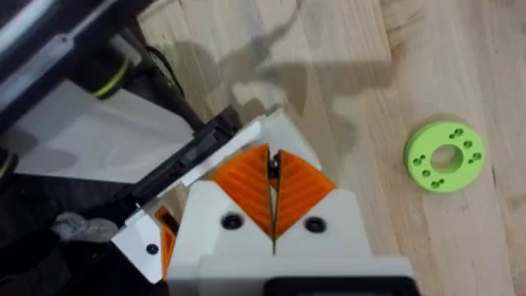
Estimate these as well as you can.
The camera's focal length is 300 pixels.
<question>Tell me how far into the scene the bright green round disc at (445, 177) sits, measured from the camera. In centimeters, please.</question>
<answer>37.0 centimeters</answer>
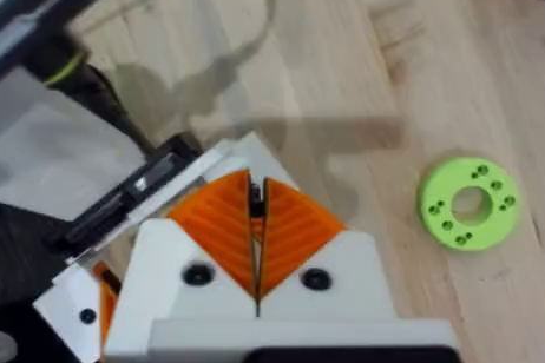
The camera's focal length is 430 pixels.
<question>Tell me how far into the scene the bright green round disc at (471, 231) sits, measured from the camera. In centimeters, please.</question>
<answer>40.3 centimeters</answer>
